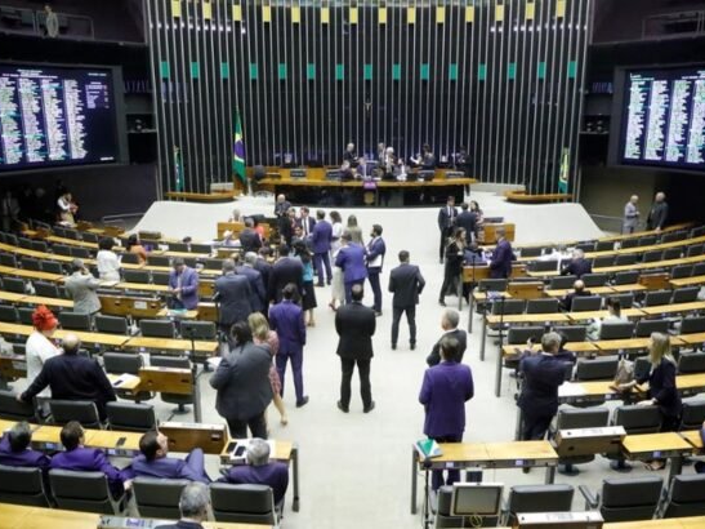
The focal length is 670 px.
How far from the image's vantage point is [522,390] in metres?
5.70

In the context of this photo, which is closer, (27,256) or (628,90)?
(27,256)

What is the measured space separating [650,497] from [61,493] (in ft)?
13.1

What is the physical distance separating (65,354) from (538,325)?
5.25 m

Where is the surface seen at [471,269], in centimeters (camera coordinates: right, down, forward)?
(181, 7, 1021)

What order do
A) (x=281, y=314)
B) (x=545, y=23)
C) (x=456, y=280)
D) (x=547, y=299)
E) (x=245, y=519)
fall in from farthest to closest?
(x=545, y=23), (x=456, y=280), (x=547, y=299), (x=281, y=314), (x=245, y=519)

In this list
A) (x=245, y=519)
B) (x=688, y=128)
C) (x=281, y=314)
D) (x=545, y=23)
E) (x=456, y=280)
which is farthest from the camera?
(x=545, y=23)

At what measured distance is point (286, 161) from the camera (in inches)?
794

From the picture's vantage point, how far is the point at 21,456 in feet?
15.3

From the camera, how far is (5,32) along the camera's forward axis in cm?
1374

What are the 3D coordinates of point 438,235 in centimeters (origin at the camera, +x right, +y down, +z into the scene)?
(195, -66, 1512)

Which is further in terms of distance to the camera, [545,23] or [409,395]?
[545,23]

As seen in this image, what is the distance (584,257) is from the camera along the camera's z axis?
10.9m

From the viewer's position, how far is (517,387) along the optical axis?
7446 mm

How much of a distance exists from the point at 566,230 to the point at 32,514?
46.6 ft

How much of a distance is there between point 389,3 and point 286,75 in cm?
362

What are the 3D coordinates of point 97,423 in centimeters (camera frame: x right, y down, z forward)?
(-213, 133, 559)

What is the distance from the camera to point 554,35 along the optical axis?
18047 mm

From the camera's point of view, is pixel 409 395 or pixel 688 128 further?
pixel 688 128

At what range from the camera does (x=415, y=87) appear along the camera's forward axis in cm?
1993

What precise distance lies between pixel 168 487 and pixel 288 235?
25.5ft

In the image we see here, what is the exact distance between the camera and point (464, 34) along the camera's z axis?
63.3 ft

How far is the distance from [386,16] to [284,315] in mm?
14797
